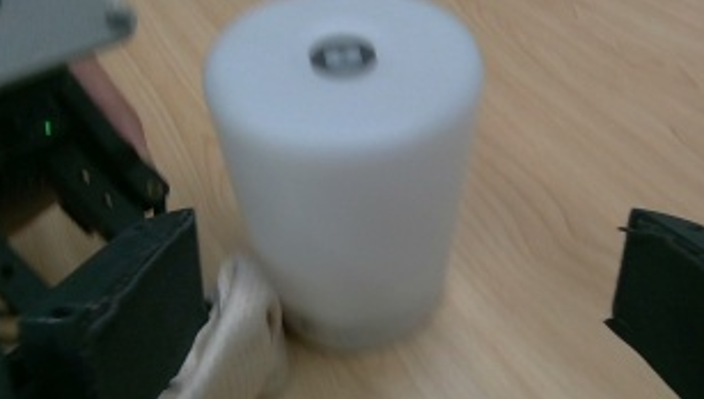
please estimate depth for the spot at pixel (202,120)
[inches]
Approximately 12.3in.
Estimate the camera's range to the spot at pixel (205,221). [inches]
Close to 10.3in.
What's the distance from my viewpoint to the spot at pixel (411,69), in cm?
Estimated at 13.8cm.
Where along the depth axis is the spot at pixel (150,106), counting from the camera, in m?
It's roughly 0.323m from the lens.
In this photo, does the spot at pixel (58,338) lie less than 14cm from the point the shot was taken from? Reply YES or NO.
YES.
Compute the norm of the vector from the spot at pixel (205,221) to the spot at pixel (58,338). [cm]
It's about 20.9cm.
